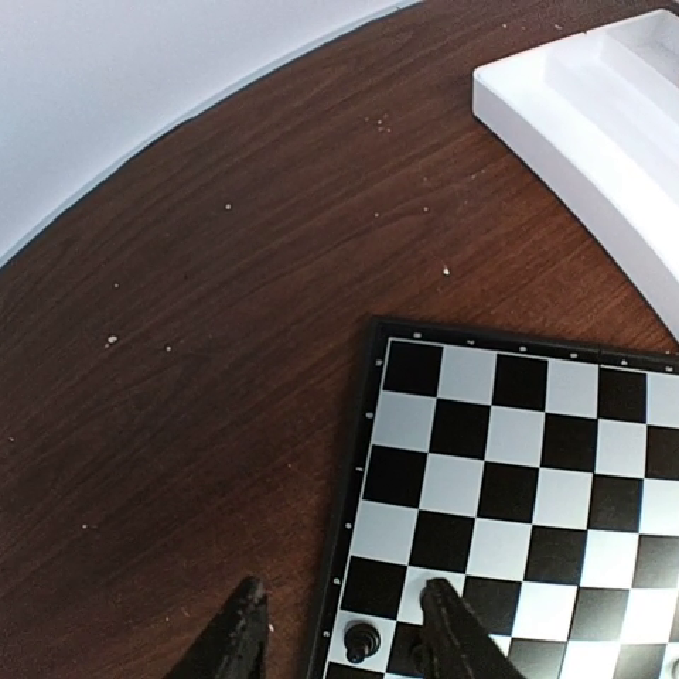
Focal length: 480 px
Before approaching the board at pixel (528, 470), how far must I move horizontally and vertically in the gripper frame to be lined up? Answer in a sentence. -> In gripper coordinates, pointing the fingers straight at the board at pixel (528, 470) calls for a shift of 10.0 cm to the right and 7.1 cm down.
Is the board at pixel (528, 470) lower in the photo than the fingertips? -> No.
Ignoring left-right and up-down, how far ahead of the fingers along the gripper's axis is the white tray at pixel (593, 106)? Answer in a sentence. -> Counting only the direction the gripper points, the white tray at pixel (593, 106) is ahead of the jaw tips by 31.7 cm.
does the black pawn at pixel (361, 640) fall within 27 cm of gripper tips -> Yes
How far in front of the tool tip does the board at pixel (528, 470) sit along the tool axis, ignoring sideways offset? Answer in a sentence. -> For the fingertips to be even with the board at pixel (528, 470), the arm must advance 13.2 cm.
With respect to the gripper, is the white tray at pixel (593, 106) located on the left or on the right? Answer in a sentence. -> The white tray at pixel (593, 106) is positioned to the gripper's right.
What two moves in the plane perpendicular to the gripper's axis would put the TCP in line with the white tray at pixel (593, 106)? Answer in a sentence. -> The alignment correction needed for the white tray at pixel (593, 106) in the gripper frame is 20.6 cm to the right and 14.1 cm up.
